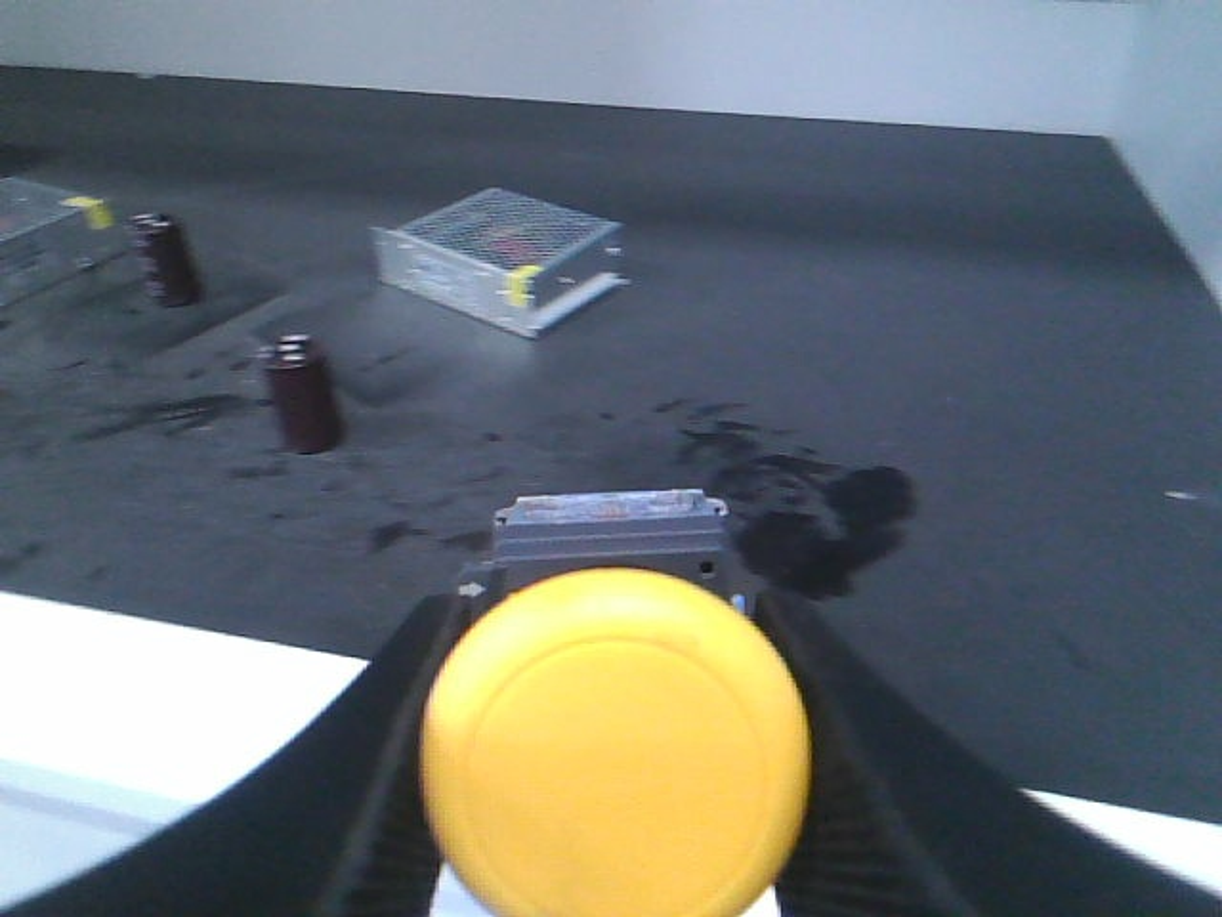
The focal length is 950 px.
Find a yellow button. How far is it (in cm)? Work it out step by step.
Location: (617, 736)
Edge pixels: (422, 743), (808, 743)
Span in the image = 808 - 422 = 386 px
Real span: about 3.5 cm
Distance from the camera = focal length * real span / span in the image = 950 * 3.5 / 386 = 8.6 cm
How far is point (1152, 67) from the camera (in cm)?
77.1
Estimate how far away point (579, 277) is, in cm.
58.3
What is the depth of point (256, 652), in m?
0.330
